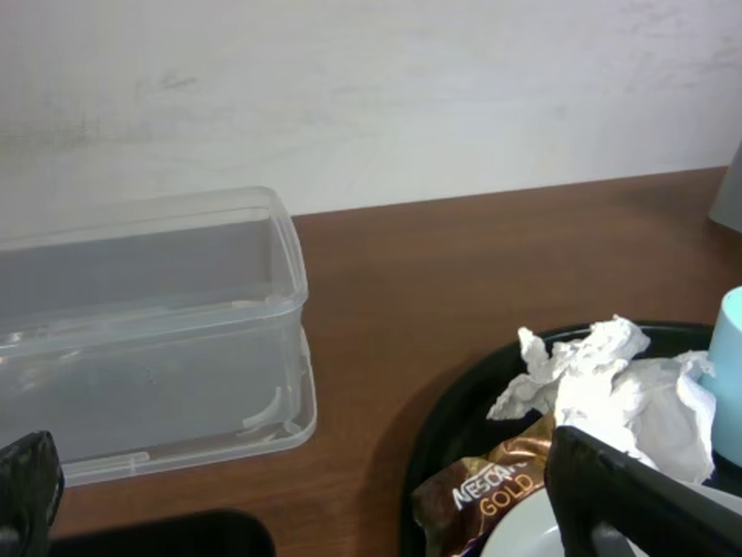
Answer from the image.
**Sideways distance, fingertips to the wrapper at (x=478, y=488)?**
About 3.3in to the right, I think.

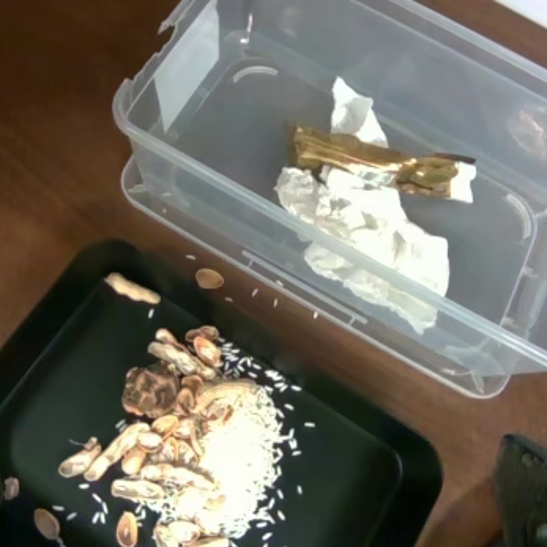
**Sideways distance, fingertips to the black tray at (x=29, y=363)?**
About 5.7in to the left, I think.

